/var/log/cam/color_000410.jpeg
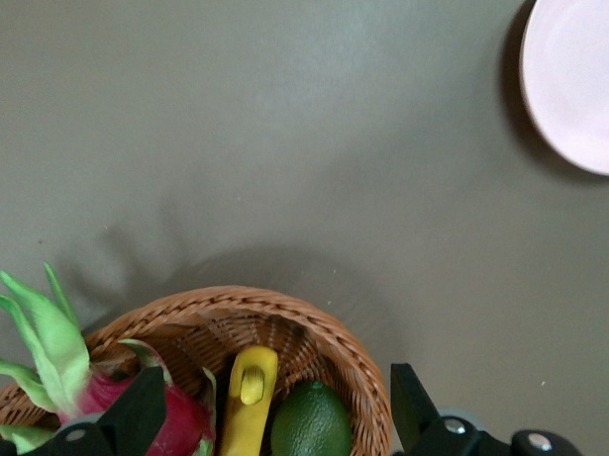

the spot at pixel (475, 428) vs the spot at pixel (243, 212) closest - The spot at pixel (475, 428)
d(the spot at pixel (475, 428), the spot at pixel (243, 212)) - 0.254 meters
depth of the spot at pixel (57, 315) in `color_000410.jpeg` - 0.212 meters
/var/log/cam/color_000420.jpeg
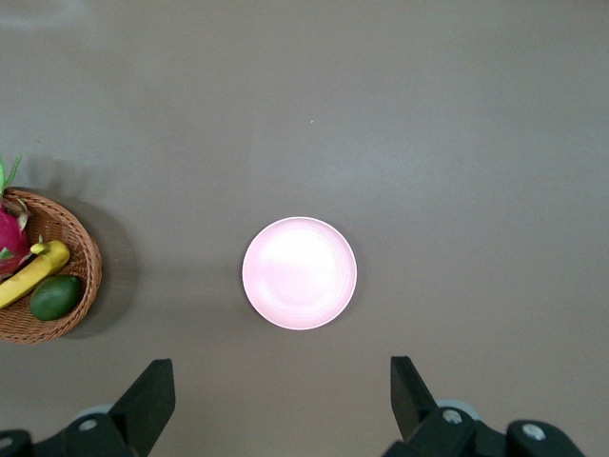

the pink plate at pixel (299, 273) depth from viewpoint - 0.652 meters
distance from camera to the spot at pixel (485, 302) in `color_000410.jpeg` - 0.362 meters
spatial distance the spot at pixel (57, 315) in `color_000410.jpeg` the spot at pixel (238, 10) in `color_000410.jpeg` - 0.260 meters
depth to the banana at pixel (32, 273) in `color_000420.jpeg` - 0.604 meters
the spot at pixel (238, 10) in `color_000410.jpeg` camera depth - 0.309 meters
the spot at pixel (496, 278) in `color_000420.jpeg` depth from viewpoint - 0.662 meters
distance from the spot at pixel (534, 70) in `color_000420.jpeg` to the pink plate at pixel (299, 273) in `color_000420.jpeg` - 0.546 meters
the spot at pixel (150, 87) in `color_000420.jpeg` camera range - 0.637 meters
